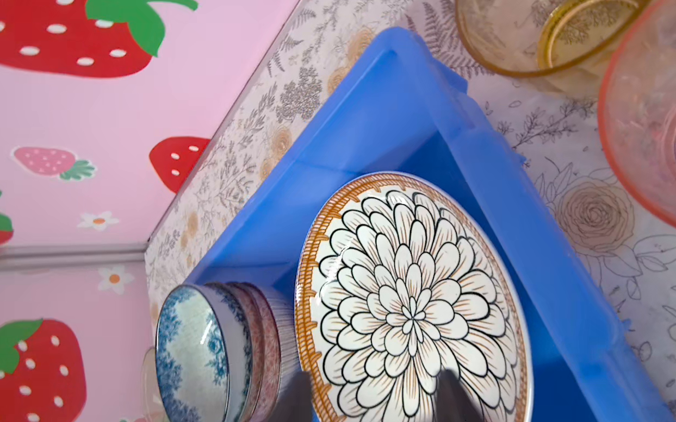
Does the gap between the lens and the spot at pixel (59, 13) exceed 16 cm?
A. No
B. Yes
B. Yes
Length of the straight line joining the spot at pixel (59, 13) and the spot at pixel (502, 112)?
A. 45.1 cm
B. 80.2 cm
A. 45.1 cm
how far is it the spot at pixel (222, 272) to the spot at pixel (318, 120)
A. 5.4 cm
B. 10.1 cm
C. 35.4 cm
D. 18.9 cm
D. 18.9 cm
I'd like the distance from the camera to the spot at pixel (639, 316).
A. 4.0 cm
B. 18.1 cm
C. 8.4 cm
D. 1.8 cm
B. 18.1 cm
